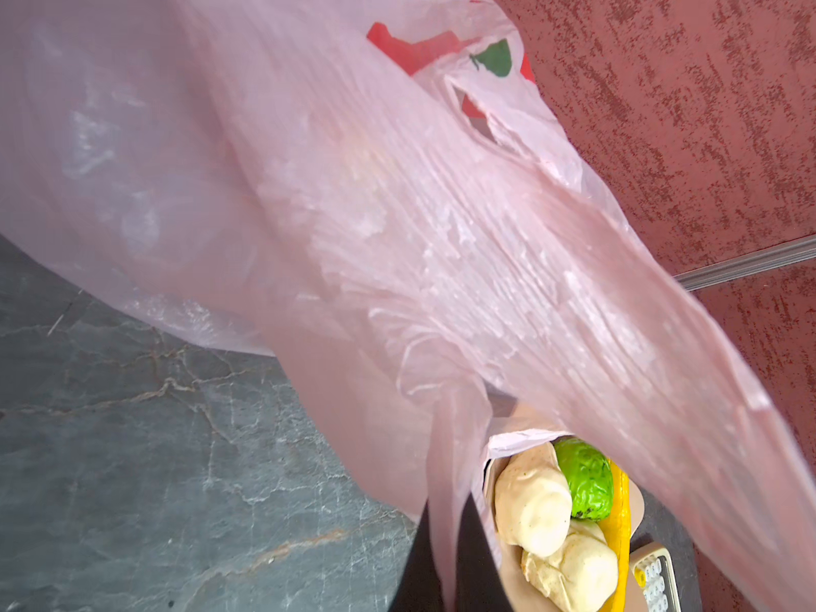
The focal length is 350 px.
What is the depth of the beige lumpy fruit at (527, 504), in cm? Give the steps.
Real size ≈ 6.4 cm
Edges: (494, 515), (569, 492)
Size in pixels = √((569 − 494)² + (515 − 492)²) = 78 px
Depth = focal length × real size / size in pixels = 350 × 6.4 / 78 = 28.7 cm
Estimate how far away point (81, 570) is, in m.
0.150
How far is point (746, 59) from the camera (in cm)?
44.5
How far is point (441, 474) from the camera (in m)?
0.081
